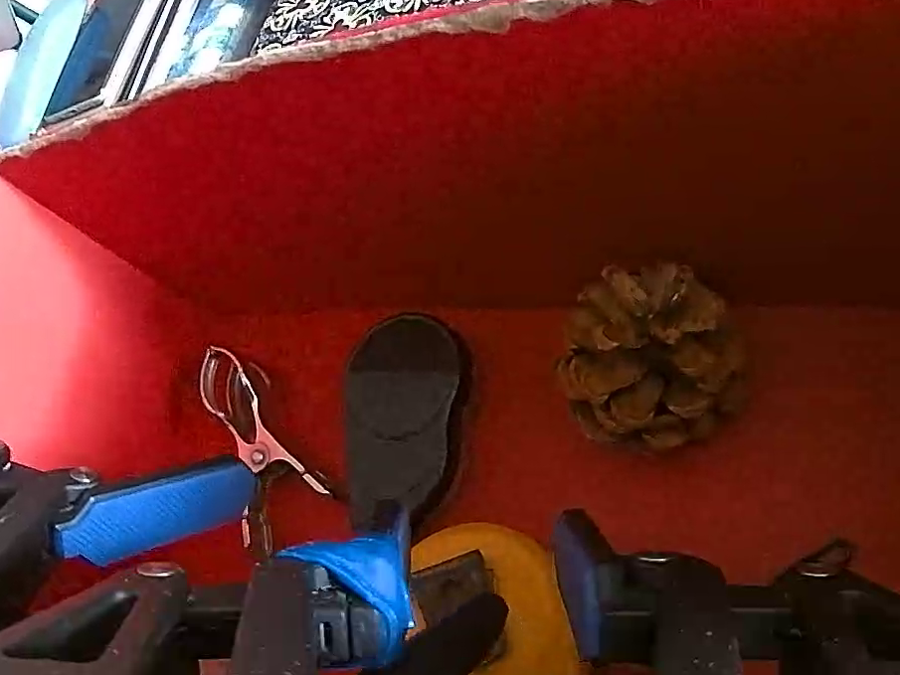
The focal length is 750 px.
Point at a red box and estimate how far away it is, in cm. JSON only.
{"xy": [845, 141], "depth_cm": 13.4}
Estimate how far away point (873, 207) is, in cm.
15.0
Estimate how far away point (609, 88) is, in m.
0.137
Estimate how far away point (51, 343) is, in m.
0.233
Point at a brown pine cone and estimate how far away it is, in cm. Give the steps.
Pixel: (651, 366)
Endpoints: (558, 362), (744, 354)
Span in the image = sqrt((744 - 558)^2 + (362 - 354)^2) = 186 px
Physical span ≈ 4.9 cm
Depth = focal length * physical span / span in the image = 750 * 4.9 / 186 = 19.8 cm
